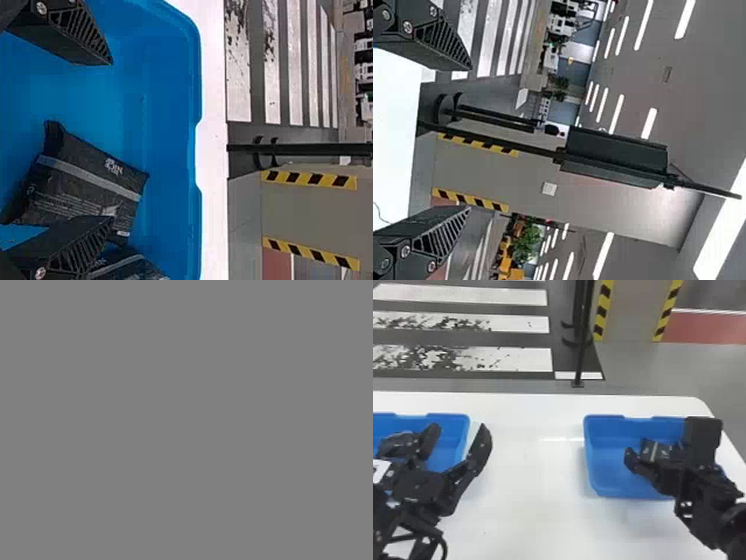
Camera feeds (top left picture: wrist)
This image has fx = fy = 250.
If I'm looking through this camera, how far away is the striped black package at column 81, row 175? Use feet. Answer in JSON.
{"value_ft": 0.9}
how far away is the striped black package at column 81, row 175 from the point at column 273, row 217
Use feet. Answer in JSON.
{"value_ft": 7.5}
From where this photo was taken, how far away is the point at column 179, row 213? Use feet. Answer in JSON.
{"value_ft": 1.0}
how far past the point at column 365, row 231 is the point at column 273, row 217, depth-wise
Use feet. Answer in JSON.
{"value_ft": 1.6}
Looking at this photo, what's the depth of the point at column 253, row 251? Use feet. Answer in JSON.
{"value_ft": 7.2}
Please tell me the depth of the point at column 204, row 139 as seen from the camera. Use feet. Answer in JSON.
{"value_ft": 1.4}
The point at column 228, row 184 further away than the point at column 254, row 23? Answer in JSON.
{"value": false}
